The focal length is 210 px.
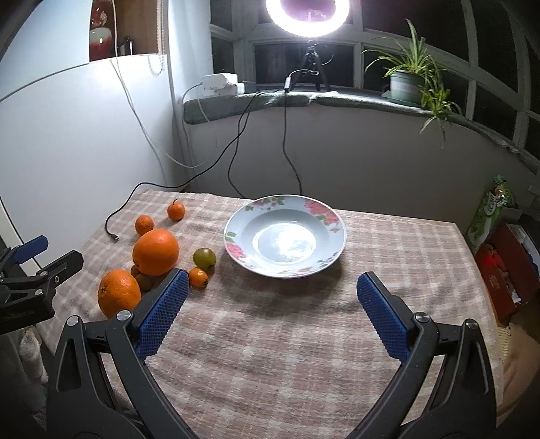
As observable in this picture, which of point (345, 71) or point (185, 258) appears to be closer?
point (185, 258)

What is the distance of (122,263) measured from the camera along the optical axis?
0.28 meters

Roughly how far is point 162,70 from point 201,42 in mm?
282

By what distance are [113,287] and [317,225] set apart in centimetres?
30.7

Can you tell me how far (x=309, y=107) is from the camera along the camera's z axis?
0.52 meters

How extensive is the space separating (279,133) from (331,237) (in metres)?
0.41

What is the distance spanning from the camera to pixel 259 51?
1053 millimetres

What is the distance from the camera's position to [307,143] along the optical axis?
1.932 ft

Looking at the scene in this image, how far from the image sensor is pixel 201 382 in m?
0.15

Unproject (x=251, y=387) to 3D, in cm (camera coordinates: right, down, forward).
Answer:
(-2.0, 17.2, 15.2)

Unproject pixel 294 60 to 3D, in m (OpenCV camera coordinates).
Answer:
(0.146, -0.966, 1.057)

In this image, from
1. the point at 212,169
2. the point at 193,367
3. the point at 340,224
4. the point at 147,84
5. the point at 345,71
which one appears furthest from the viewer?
the point at 345,71

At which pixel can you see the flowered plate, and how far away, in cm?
(334, 250), 26.9 cm

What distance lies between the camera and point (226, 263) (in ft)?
0.97

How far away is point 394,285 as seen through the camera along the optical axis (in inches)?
9.49

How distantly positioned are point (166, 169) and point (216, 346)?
0.62m

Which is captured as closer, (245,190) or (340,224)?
(340,224)

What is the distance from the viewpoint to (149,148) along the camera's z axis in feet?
1.80
